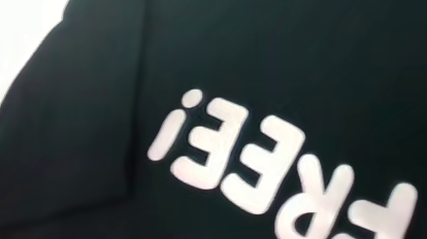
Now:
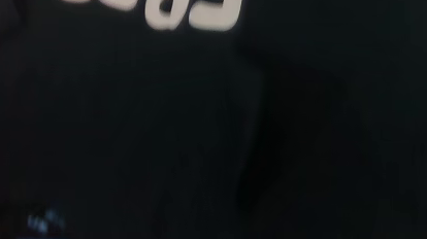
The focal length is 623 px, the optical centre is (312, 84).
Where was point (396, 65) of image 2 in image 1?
out of view
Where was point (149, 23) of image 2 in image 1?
[279, 237]
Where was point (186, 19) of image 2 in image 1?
out of view
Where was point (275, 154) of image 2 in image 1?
out of view
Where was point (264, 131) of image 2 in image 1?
out of view
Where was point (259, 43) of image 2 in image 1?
out of view
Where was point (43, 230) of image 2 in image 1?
out of view
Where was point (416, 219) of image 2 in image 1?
out of view
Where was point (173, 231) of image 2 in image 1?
out of view
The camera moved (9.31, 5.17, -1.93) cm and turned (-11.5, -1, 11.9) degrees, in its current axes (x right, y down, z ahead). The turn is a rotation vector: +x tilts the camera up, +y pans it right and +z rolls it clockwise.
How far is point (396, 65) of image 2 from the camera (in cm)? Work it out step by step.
Match in image 1: out of view, so can't triangulate
Depth by eye ≈ 27.8 cm
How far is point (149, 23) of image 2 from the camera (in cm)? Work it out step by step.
Match in image 1: (279, 237)
Lens distortion: small
Without the rotation = (279, 237) rotated by (11.5, 1, -11.9) degrees = (309, 112)
Parallax in x = 309 - 149 = 160 px
Pixels from centre = 309 - 312 = -3 px
Depth = (focal length * move right - pixels from centre * move ahead) / parallax = (623 * 9.31 - (-3) * (-1.93)) / 160 = (5800.13 - 5.79) / 160 = 5794.34 / 160 = 36.2 cm
